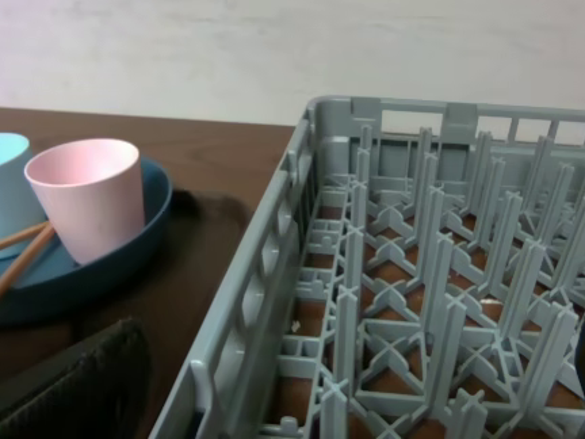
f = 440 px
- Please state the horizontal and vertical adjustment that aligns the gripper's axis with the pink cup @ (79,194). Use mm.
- To line the gripper up with the pink cup @ (79,194) in its own frame, it should move 185 millimeters left and 51 millimeters down.
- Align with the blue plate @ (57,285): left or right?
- I'm going with left.
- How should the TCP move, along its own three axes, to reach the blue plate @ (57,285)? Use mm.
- Move the gripper 190 millimeters left, 98 millimeters down and 156 millimeters forward.
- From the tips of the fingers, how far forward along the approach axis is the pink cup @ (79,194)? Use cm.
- Looks like 19.3 centimeters.
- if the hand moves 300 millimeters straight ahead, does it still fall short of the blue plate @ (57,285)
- No.
